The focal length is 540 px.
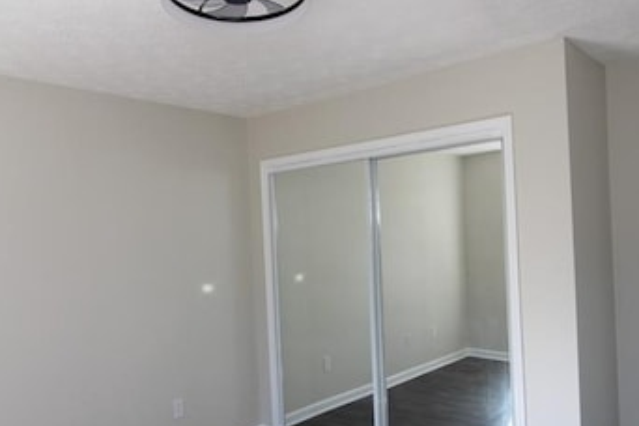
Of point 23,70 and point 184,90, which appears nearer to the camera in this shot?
point 23,70

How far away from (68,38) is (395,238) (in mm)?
2220

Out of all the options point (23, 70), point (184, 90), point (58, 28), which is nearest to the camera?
point (58, 28)

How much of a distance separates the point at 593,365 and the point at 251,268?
2487mm

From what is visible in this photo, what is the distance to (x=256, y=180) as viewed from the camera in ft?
13.9

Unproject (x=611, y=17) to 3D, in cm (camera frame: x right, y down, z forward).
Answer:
(133, -88, 252)

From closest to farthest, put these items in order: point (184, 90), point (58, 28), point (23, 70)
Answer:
point (58, 28)
point (23, 70)
point (184, 90)

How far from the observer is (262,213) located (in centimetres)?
418

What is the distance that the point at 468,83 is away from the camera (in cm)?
306

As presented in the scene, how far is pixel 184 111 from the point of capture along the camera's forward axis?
3887 millimetres

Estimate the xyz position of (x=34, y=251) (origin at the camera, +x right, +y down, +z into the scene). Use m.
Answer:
(-1.61, 0.23, 3.06)

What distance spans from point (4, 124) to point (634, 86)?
3562 mm

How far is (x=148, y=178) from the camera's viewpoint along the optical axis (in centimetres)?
363

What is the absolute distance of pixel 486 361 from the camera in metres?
3.17

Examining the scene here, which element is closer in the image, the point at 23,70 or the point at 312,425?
the point at 23,70

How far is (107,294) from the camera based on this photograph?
3348mm

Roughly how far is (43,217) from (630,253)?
3421 mm

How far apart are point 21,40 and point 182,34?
0.74 m

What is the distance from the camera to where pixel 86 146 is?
10.9ft

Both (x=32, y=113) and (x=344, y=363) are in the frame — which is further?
(x=344, y=363)

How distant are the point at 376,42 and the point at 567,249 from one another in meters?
1.40

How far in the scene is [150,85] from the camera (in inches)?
131

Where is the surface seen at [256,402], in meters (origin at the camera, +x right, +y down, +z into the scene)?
(-0.50, 1.51, 4.19)
